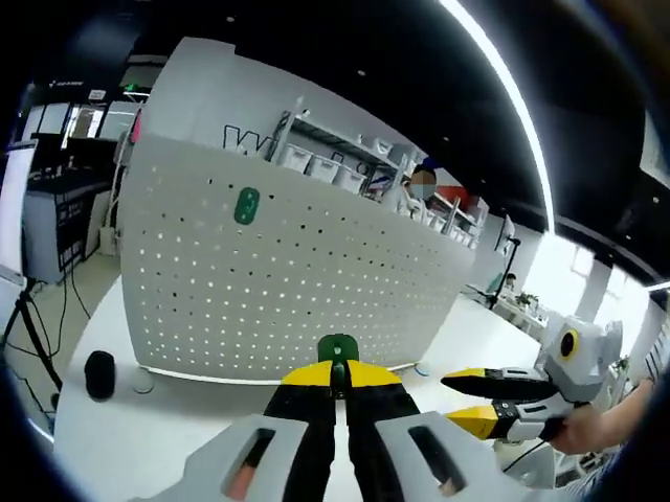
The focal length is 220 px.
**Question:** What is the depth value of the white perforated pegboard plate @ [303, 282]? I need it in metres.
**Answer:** 0.320m.

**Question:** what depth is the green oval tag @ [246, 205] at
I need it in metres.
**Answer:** 0.244m.

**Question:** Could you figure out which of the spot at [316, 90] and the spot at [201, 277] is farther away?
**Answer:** The spot at [316, 90].

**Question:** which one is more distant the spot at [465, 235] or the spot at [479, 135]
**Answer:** The spot at [465, 235].

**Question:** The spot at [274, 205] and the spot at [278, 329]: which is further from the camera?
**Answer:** The spot at [278, 329].

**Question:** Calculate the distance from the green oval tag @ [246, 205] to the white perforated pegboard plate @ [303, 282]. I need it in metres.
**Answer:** 0.138m.

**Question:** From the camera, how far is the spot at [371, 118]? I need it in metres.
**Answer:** 2.787m.

